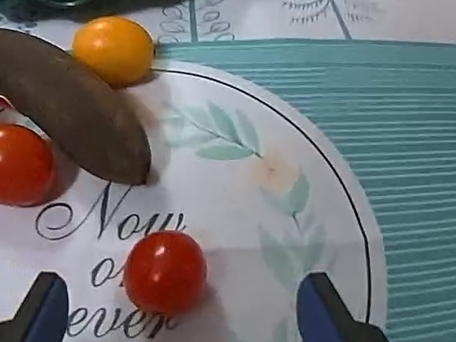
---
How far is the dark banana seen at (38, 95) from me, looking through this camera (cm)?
17.3 centimeters.
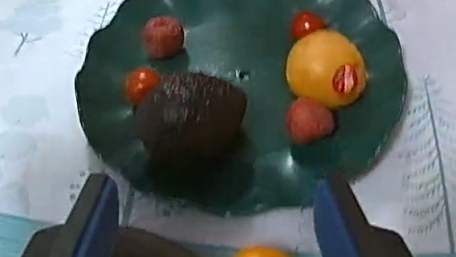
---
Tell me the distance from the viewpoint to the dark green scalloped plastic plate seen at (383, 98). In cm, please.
32.8 centimeters.
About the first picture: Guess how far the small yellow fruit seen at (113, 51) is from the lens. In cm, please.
19.0 centimeters.
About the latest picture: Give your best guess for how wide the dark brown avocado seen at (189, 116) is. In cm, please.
6.6 centimeters.
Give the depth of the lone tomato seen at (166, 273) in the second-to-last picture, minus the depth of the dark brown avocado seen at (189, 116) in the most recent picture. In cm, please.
-15.3 centimeters.
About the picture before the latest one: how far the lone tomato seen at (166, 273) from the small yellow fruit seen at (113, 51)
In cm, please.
10.1 centimeters.
